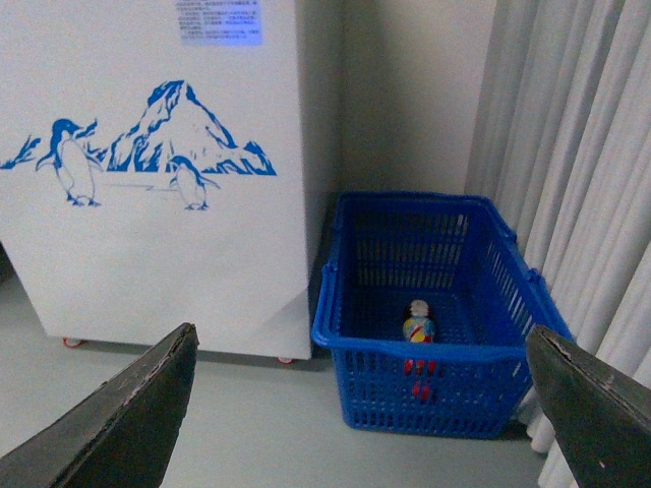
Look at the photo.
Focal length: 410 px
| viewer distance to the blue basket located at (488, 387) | 59.9 centimetres |
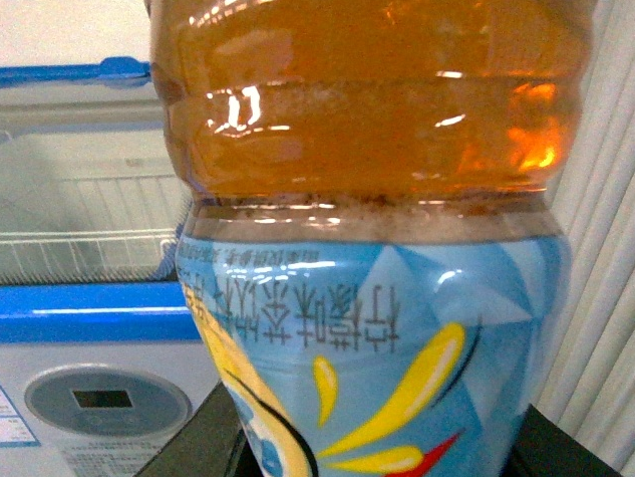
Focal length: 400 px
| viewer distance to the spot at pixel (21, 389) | 28.3 centimetres |
